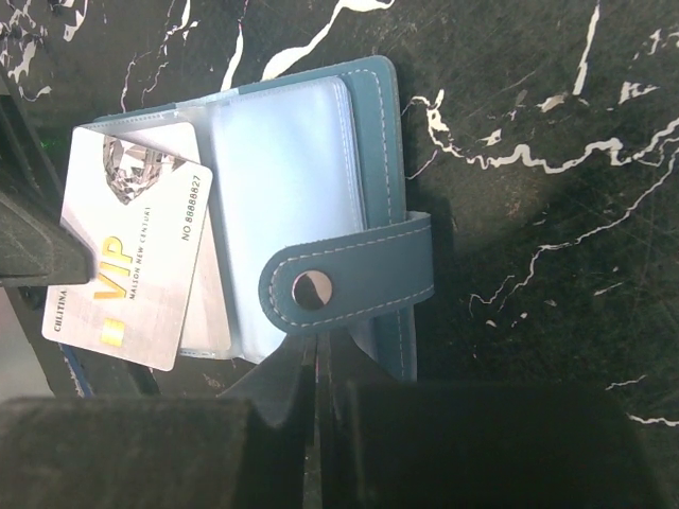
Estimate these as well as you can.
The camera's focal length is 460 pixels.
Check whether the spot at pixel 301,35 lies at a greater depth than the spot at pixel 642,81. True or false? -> true
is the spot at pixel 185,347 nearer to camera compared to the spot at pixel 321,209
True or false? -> false
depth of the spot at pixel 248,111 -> The scene depth at the spot at pixel 248,111 is 146 millimeters.
